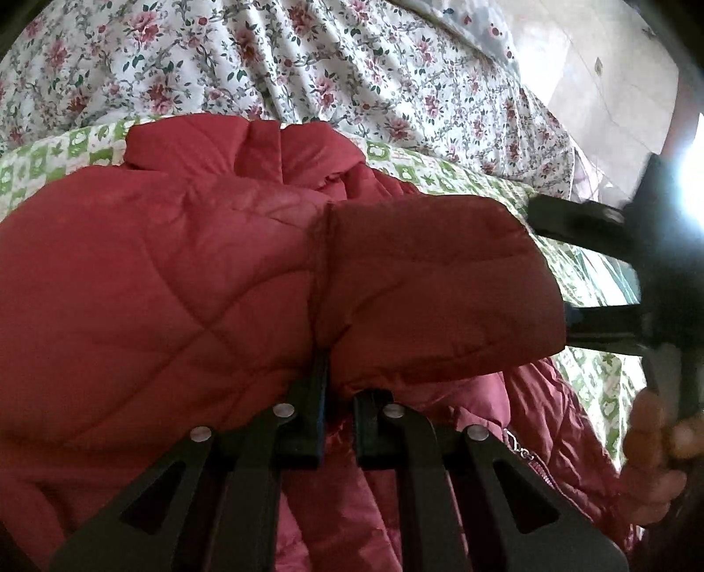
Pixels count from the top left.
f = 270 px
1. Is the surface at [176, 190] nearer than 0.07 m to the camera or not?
No
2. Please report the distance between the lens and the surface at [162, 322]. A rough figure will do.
Close to 0.09 m.
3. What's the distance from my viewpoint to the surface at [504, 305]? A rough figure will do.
Approximately 0.08 m.
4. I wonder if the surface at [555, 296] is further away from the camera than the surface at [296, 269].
No
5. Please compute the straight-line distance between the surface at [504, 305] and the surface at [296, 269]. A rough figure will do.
About 0.09 m.
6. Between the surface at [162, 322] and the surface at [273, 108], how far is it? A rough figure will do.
approx 0.35 m
